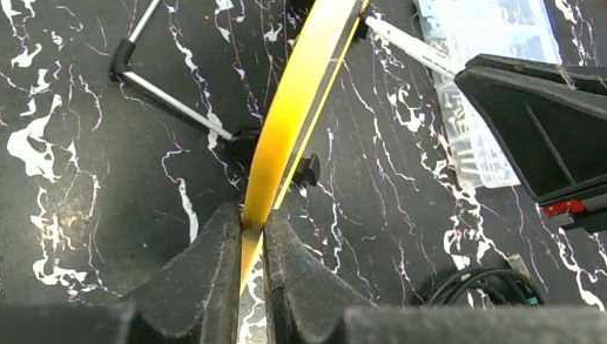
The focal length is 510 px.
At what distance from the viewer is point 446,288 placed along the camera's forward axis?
1.428ft

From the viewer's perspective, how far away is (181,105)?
0.360m

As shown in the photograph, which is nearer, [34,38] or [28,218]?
[28,218]

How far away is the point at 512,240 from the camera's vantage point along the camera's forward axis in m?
0.495

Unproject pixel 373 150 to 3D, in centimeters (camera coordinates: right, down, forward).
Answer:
(5.9, -1.8, 43.9)

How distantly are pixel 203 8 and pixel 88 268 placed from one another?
212 mm

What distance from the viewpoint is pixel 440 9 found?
1.540 feet

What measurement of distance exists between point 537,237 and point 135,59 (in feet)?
1.334

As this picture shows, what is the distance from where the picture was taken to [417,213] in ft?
1.466

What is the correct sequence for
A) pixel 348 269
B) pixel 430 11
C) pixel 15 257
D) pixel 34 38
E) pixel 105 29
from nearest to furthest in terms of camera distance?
1. pixel 15 257
2. pixel 34 38
3. pixel 105 29
4. pixel 348 269
5. pixel 430 11

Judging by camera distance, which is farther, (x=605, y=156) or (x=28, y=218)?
(x=28, y=218)

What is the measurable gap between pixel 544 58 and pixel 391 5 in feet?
0.513

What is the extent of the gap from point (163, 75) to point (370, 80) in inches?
7.33

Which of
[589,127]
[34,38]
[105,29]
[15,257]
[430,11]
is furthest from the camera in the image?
[430,11]

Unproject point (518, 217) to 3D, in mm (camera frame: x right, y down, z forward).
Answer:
(204, 43, 506)

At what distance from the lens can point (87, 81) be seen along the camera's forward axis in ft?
1.092

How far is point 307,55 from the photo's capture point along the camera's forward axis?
88 mm

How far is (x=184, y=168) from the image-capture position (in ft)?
1.165

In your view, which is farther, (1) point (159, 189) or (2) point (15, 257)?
(1) point (159, 189)

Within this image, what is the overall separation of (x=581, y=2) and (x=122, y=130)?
0.585m

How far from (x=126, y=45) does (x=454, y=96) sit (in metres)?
0.289

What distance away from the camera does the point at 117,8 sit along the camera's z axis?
0.354 meters

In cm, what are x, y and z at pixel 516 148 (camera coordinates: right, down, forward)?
(11.3, -1.3, 28.2)
